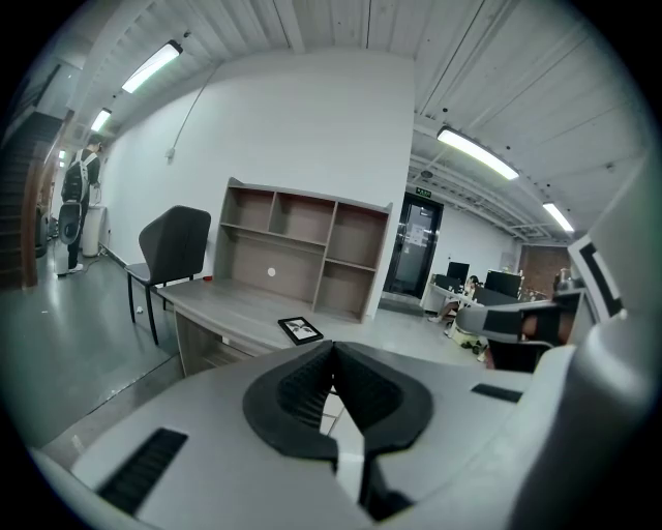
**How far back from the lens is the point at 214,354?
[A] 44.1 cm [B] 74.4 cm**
B

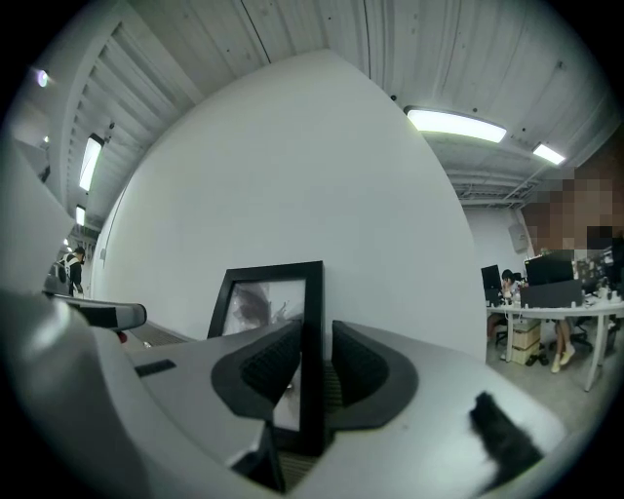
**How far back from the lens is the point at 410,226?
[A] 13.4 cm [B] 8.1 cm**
A

